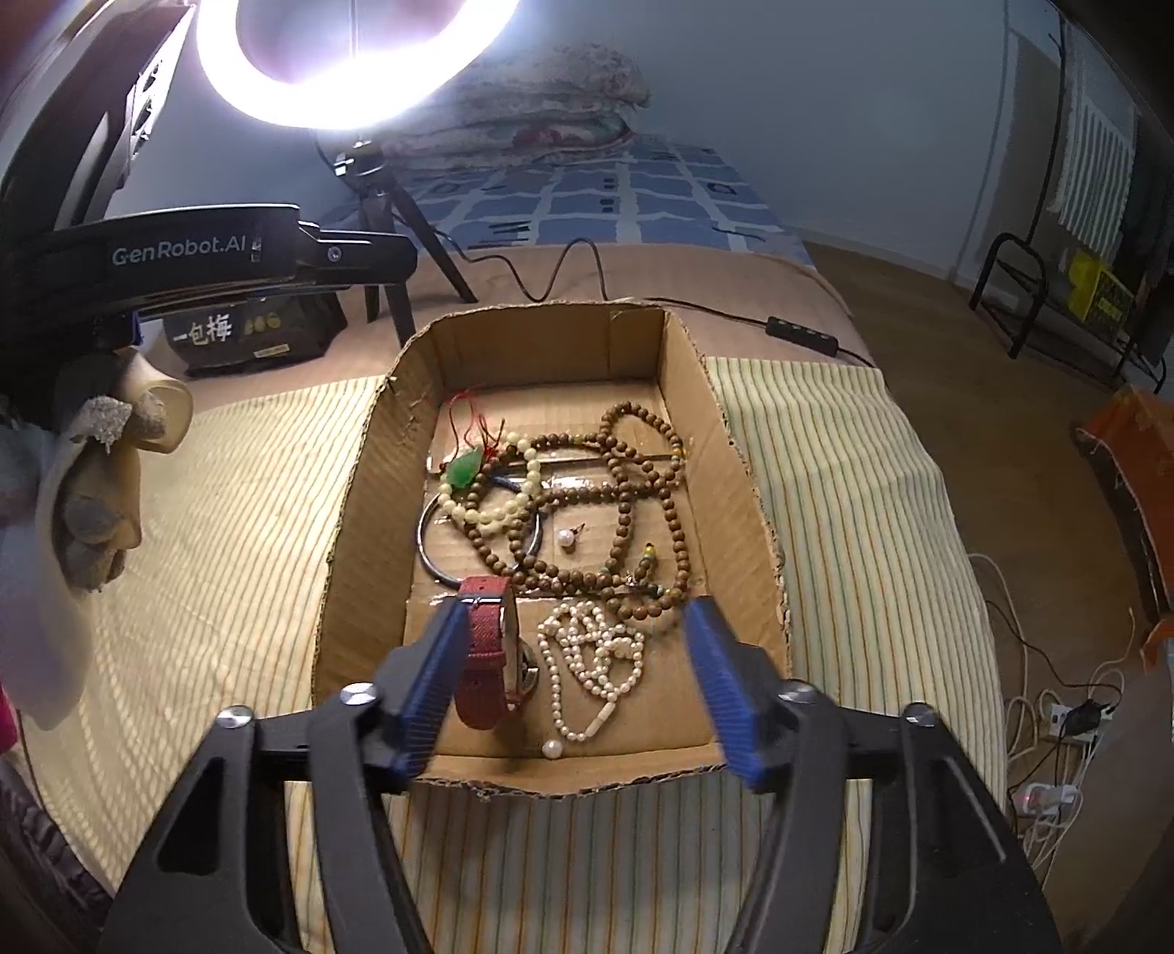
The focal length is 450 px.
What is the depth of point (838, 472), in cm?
26.0
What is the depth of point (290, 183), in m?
0.703
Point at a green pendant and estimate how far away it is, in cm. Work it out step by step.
Position in the image: (462, 468)
Opposite edges: (451, 485), (477, 447)
Apparent span = √((477 − 451)² + (485 − 447)²) = 46 px
Actual span ≈ 2.8 cm
Depth = focal length × actual span ÷ apparent span = 450 × 2.8 ÷ 46 = 27.4 cm
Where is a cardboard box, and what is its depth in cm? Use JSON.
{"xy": [544, 369], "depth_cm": 31.2}
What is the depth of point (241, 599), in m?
0.223
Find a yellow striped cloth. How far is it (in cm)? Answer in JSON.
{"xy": [210, 621], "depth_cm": 21.3}
